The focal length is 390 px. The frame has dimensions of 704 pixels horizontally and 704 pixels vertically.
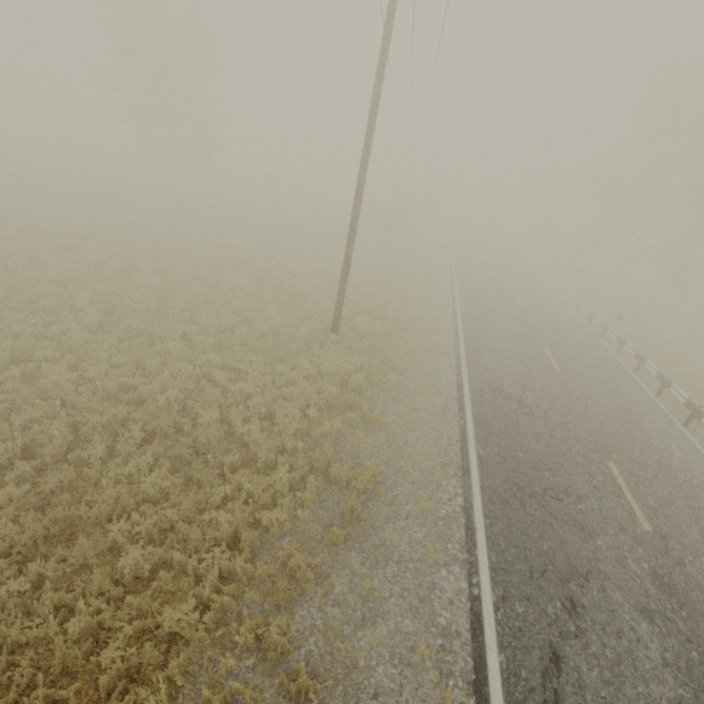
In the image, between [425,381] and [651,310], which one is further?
[651,310]

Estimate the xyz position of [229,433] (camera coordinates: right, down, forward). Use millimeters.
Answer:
(-2866, 1906, 8977)

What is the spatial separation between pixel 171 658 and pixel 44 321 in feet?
33.2

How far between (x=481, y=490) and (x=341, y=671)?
15.3 ft

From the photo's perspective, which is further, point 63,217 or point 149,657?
point 63,217

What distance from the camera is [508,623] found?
19.6 ft

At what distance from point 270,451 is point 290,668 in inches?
159

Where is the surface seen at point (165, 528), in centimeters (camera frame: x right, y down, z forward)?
(-323, 307, 658)

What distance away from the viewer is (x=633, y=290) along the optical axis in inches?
1293

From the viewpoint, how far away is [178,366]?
10334 millimetres

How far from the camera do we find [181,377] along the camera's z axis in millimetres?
10313

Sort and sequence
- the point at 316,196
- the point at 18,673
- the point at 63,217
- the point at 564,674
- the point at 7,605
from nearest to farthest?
the point at 18,673
the point at 7,605
the point at 564,674
the point at 63,217
the point at 316,196

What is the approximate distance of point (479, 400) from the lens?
11.9 meters

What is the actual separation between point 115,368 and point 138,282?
19.9 ft

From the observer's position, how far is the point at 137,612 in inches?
210

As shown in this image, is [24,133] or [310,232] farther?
[24,133]

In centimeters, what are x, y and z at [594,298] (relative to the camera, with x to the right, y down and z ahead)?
(1725, -377, 2803)

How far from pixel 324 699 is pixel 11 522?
18.1 feet

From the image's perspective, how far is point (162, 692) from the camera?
443 cm

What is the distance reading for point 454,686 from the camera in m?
5.21

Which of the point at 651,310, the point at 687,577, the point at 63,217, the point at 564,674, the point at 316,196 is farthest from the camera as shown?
the point at 316,196
